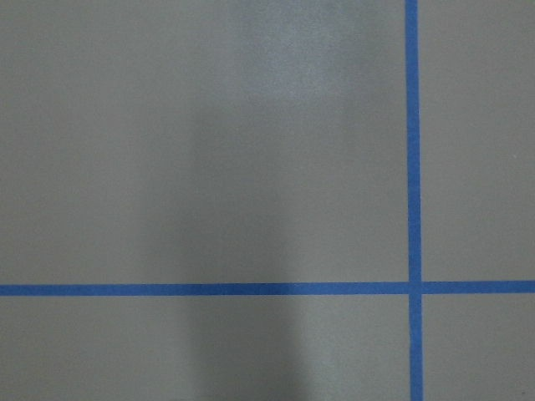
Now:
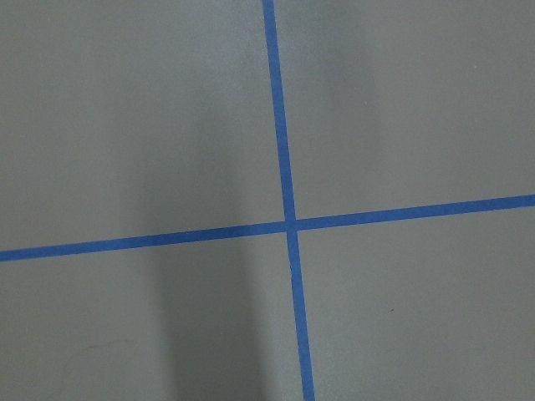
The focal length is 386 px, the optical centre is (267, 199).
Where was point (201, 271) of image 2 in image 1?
[309, 326]
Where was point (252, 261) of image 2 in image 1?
[367, 323]
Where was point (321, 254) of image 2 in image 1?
[447, 323]
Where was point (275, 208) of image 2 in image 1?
[398, 267]
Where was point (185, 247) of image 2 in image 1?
[293, 299]
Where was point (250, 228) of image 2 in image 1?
[368, 286]
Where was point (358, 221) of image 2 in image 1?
[493, 291]
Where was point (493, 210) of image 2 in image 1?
out of view
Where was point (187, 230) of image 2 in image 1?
[297, 281]
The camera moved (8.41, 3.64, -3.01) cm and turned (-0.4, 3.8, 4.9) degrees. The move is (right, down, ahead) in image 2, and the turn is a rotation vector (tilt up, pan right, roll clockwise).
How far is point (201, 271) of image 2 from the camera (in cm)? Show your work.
Same point in image 1: (309, 326)
Lens distortion: small
With the camera's turn undone = (309, 326) rotated by (0.4, -3.8, -4.9) degrees = (294, 319)
Parallax in x = 294 - 201 = 93 px
Pixels from centre = 294 - 267 = 27 px
Depth = (focal length · move right - pixels from centre · move ahead) / parallax = (386 · 8.41 - 27 · (-3.01)) / 93 = (3246.26 - (-81.27)) / 93 = 3327.53 / 93 = 35.8 cm
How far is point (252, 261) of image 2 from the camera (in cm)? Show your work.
Same point in image 1: (367, 323)
Lens distortion: small
With the camera's turn undone = (367, 323) rotated by (0.4, -3.8, -4.9) degrees = (350, 310)
Parallax in x = 350 - 252 = 98 px
Pixels from centre = 350 - 267 = 83 px
Depth = (focal length · move right - pixels from centre · move ahead) / parallax = (386 · 8.41 - 83 · (-3.01)) / 98 = (3246.26 - (-249.83)) / 98 = 3496.09 / 98 = 35.7 cm
